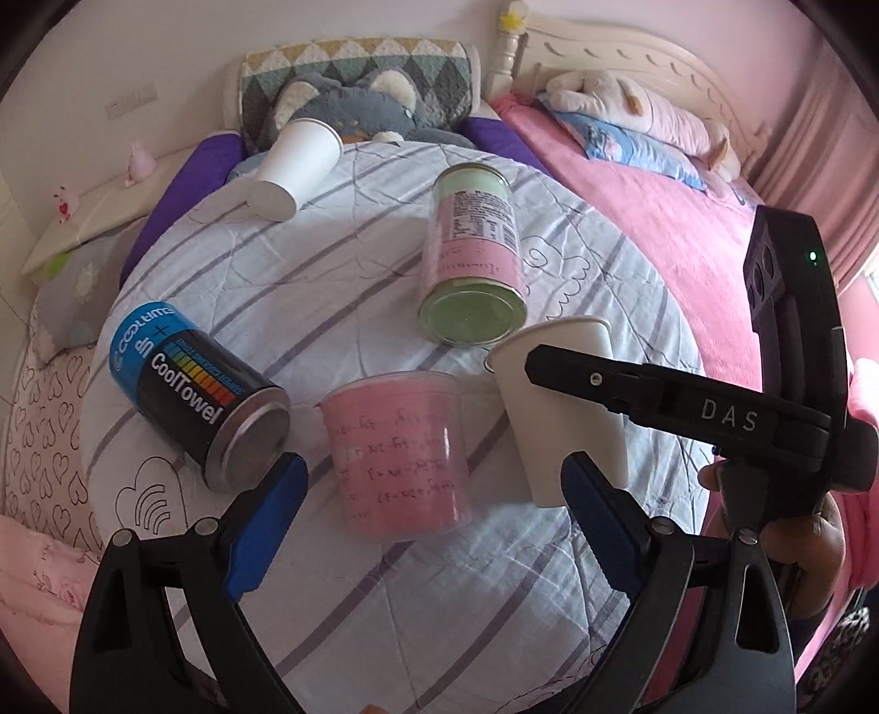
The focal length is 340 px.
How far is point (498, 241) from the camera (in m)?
0.188
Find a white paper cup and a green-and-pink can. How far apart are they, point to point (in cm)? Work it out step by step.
White paper cup: pixel (306, 150), depth ≈ 24.6 cm
Green-and-pink can: pixel (471, 271), depth ≈ 17.5 cm
Gap across the image ≈ 19.4 cm
Depth gap = 24.6 − 17.5 = 7.1 cm
Distance = √(gap across the image² + depth gap²) = √(19.4² + 7.1²) = 20.7 cm
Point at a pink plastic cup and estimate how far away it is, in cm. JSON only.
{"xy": [395, 427], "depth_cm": 13.6}
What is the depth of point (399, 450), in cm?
13.2
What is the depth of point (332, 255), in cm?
25.3
